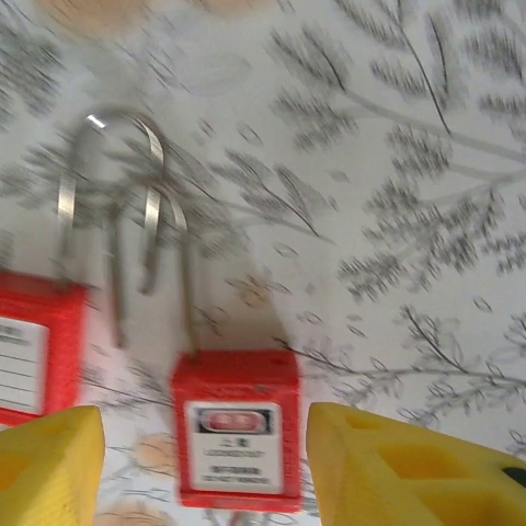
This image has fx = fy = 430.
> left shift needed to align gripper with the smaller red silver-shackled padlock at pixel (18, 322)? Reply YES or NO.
YES
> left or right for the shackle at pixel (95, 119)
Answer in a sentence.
With the gripper as reference, the shackle at pixel (95, 119) sits to the left.
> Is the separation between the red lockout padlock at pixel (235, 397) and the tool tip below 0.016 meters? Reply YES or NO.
NO
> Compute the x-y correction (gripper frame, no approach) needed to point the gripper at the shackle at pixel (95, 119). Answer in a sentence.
Aligning the claw with the shackle at pixel (95, 119) in the end effector's frame takes 0.034 meters to the left and 0.056 meters up.
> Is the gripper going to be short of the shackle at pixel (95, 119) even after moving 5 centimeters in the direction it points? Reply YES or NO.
YES
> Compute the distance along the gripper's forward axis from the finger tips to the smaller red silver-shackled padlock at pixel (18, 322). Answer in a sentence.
The gripper's remaining advance to be level with the smaller red silver-shackled padlock at pixel (18, 322) is 0.041 meters.
